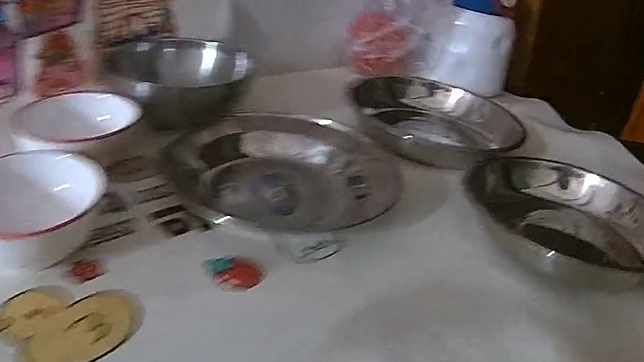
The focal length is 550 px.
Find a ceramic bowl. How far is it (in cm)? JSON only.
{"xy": [19, 211], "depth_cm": 29.5}
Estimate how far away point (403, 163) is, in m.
0.42
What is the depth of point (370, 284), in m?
0.29
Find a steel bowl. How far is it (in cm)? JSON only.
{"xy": [204, 92], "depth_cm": 38.2}
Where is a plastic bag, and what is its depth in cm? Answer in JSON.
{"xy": [402, 3], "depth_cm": 52.0}
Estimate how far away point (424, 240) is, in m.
0.33
